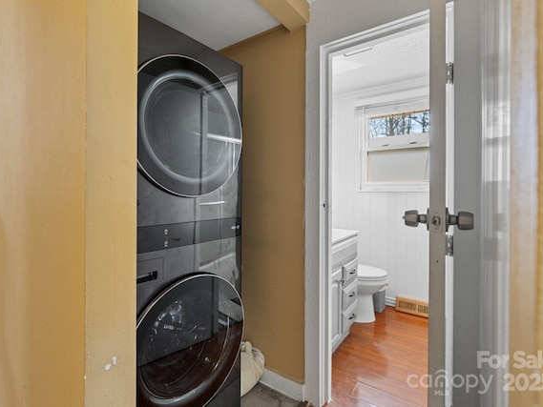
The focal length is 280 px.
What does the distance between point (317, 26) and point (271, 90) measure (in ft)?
1.36

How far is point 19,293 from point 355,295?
220 cm

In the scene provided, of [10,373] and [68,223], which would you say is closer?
[68,223]

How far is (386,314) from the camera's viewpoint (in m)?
2.81

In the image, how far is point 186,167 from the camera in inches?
45.8

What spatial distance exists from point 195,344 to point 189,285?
0.99 ft

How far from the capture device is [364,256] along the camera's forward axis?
309cm

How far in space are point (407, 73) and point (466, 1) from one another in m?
1.59

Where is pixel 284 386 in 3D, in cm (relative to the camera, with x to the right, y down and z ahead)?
(8, 108, 164)

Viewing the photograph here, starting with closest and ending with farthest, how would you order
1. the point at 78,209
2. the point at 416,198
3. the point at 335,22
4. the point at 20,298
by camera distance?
1. the point at 78,209
2. the point at 20,298
3. the point at 335,22
4. the point at 416,198

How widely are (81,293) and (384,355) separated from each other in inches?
84.7

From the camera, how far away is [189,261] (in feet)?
3.89

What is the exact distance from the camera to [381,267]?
2.98 m

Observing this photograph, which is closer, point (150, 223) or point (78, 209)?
point (78, 209)

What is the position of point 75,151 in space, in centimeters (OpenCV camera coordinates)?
(-46, -12, 65)

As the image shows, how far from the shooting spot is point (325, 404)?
1.56 metres

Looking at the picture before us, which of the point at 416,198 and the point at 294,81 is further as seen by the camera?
the point at 416,198

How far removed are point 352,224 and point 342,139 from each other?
3.29 feet

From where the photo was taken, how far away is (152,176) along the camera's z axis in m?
1.02

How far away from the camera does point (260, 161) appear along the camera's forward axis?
68.7 inches

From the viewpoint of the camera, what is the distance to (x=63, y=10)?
2.25 ft

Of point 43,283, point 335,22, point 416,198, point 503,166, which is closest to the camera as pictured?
point 503,166

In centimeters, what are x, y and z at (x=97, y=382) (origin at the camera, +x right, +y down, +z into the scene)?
(-41, 42, 64)
